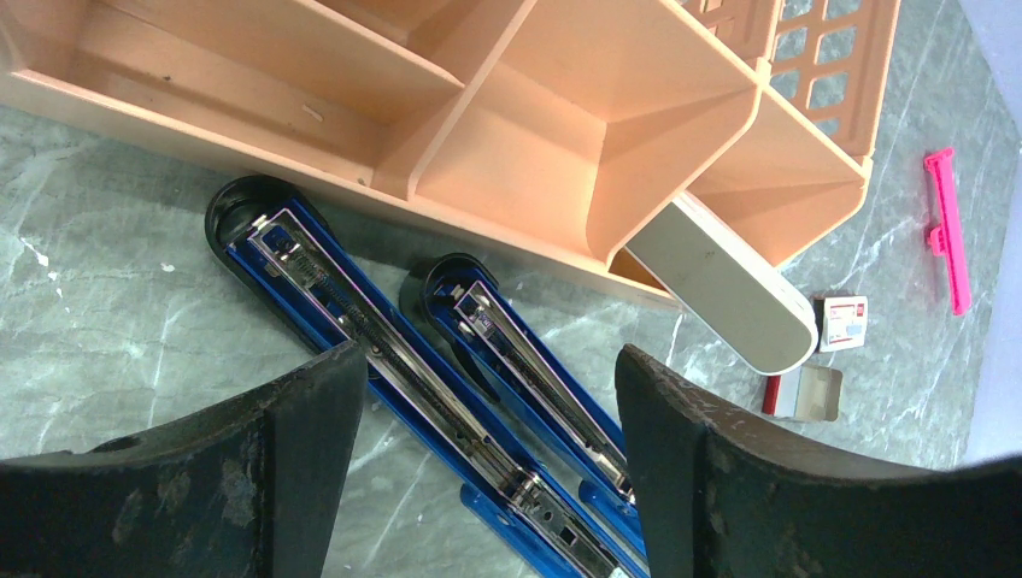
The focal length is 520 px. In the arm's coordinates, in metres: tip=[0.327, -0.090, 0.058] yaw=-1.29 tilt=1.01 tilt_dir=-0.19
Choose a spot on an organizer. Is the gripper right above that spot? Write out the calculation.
Organizer: at (509, 123)
Going straight down, the gripper lands at: (431, 339)
Error right in the image ≈ 0.023 m
Error up in the image ≈ 0.075 m
Image right, in the arm's axes = (cos(yaw), sin(yaw)) = (cos(-1.29), sin(-1.29)) = (0.277, -0.961)
Image up, in the arm's axes = (-sin(yaw), cos(yaw)) = (0.961, 0.277)
Move = error right * image right + error up * image up = 0.023 * (0.277, -0.961) + 0.075 * (0.961, 0.277) = (0.078, -0.001) m
Goal = tip + move = (0.327, -0.090) + (0.078, -0.001) = (0.405, -0.091) m
Distance to move = sqrt(0.078^2 + (-0.001)^2) = 0.078 m
Lined up (within 0.02 m)? 0.078 >= 0.02, so no
